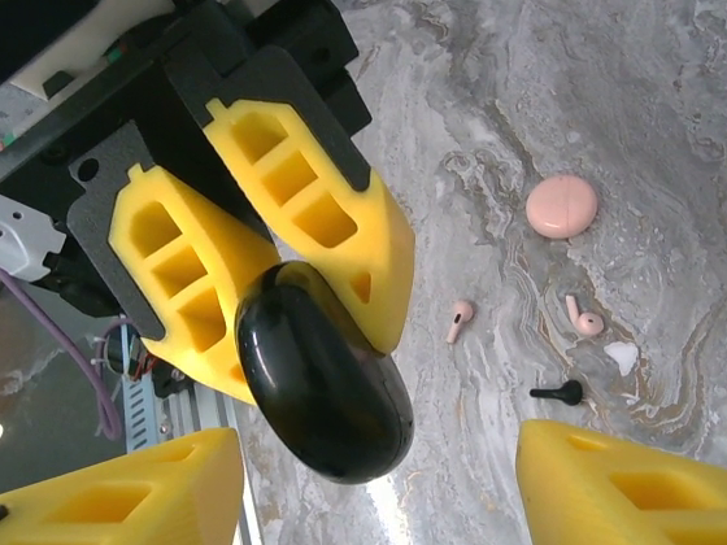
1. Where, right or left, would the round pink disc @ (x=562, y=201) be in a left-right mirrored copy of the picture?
left
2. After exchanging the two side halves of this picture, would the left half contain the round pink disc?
yes
